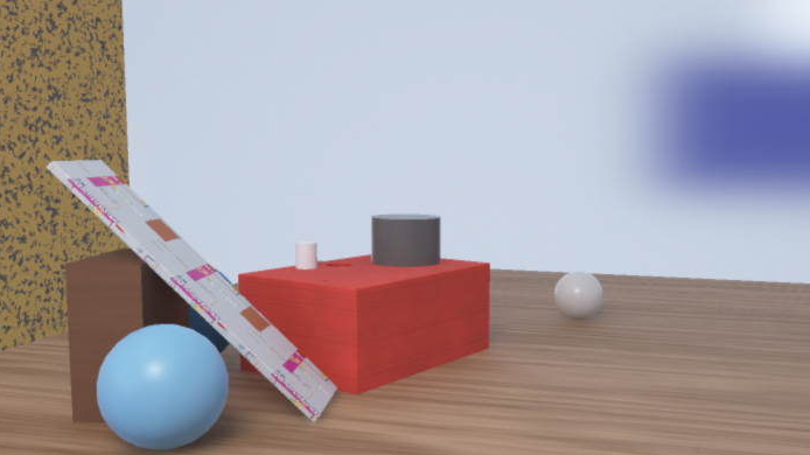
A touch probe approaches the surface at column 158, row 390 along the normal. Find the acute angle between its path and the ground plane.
About 13 degrees.

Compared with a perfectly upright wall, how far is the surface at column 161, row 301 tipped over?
About 0 degrees.

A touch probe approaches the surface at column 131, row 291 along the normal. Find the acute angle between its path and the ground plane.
About 0 degrees.

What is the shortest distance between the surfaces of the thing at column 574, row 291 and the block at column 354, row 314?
About 11.2 centimetres.

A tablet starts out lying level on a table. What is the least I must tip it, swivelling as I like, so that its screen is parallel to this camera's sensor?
About 85 degrees.

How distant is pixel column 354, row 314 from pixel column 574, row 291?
About 25.5 centimetres.

